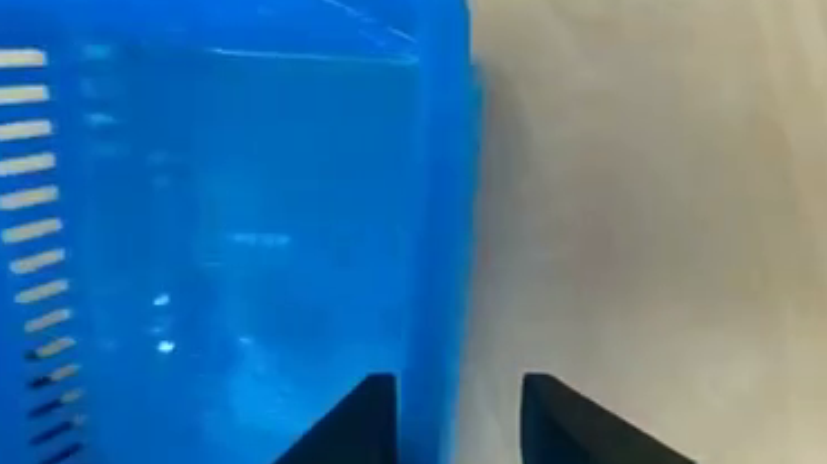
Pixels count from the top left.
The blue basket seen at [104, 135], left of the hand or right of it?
left
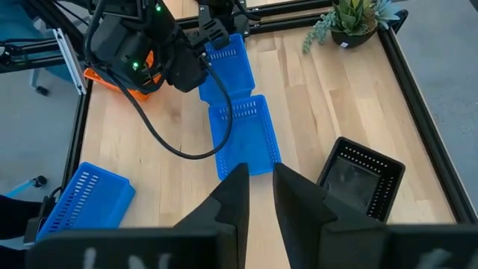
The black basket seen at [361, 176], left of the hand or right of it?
right
